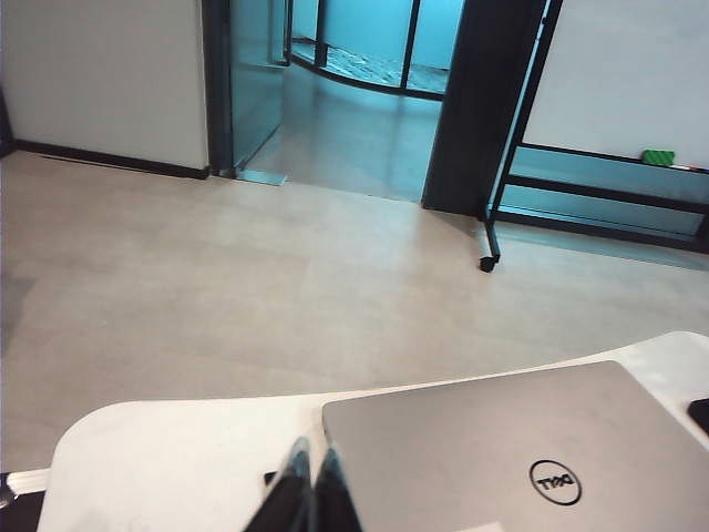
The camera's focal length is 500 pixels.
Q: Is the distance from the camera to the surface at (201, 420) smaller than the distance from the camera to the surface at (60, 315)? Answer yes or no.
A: Yes.
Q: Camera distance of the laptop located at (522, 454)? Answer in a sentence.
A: It's 1.4 feet away.
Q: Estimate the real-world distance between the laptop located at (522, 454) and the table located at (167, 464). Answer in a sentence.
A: I get 0.9 feet.
